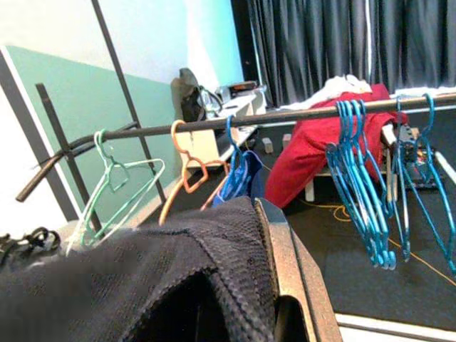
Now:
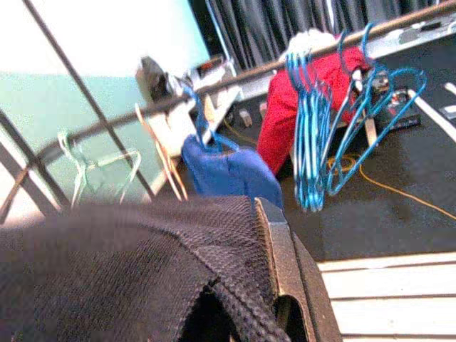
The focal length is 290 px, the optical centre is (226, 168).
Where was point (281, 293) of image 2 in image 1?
on the gripper
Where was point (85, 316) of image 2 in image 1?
on the gripper
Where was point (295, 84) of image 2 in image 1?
[343, 131]
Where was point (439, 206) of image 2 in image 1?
[452, 278]
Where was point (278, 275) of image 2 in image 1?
on the gripper
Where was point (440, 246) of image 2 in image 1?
[449, 323]
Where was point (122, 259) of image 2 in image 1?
on the gripper
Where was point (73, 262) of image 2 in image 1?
on the gripper
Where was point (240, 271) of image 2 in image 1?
on the gripper
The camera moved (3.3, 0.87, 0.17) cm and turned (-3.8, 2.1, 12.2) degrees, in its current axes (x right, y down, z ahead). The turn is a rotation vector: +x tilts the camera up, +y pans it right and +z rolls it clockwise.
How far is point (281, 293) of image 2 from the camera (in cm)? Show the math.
In image 1: it moves with the camera, so can't triangulate
Estimated depth ≈ 6.6 cm
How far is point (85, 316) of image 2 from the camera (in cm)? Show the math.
In image 1: it moves with the camera, so can't triangulate
Estimated depth ≈ 7.2 cm
